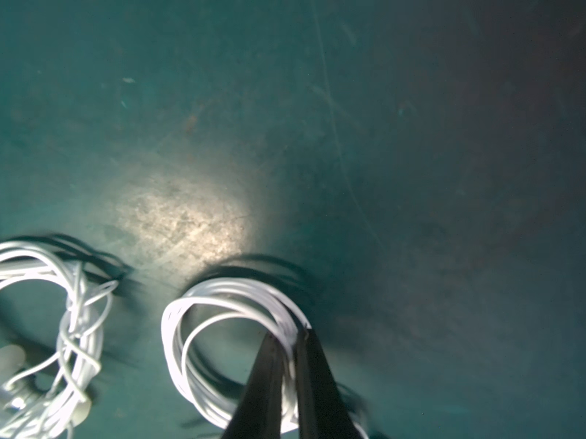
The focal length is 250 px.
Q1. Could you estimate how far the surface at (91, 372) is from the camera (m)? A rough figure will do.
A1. about 0.09 metres

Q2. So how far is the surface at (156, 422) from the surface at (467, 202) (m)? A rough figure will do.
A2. about 0.17 metres

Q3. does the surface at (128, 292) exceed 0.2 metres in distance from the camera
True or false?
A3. false

